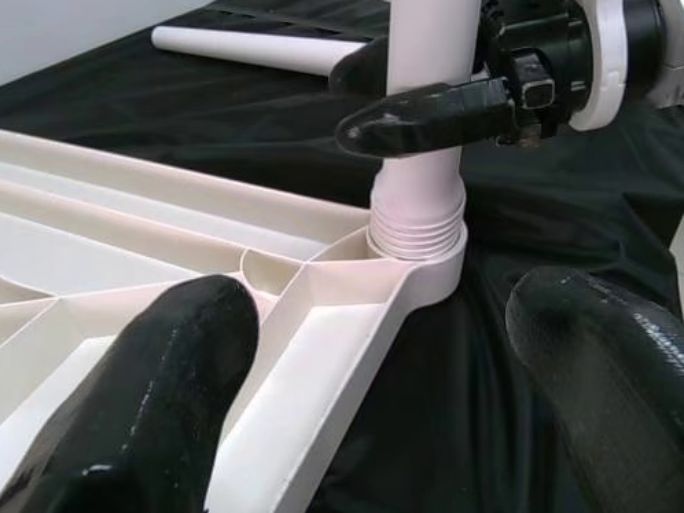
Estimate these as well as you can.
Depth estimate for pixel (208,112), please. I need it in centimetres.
44.2 centimetres
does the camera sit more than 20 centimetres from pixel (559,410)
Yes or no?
no
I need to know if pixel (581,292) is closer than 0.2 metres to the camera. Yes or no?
yes
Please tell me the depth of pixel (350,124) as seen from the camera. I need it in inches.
8.1 inches
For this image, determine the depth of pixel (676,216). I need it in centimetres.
33.6 centimetres
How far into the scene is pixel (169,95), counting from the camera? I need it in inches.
18.4 inches
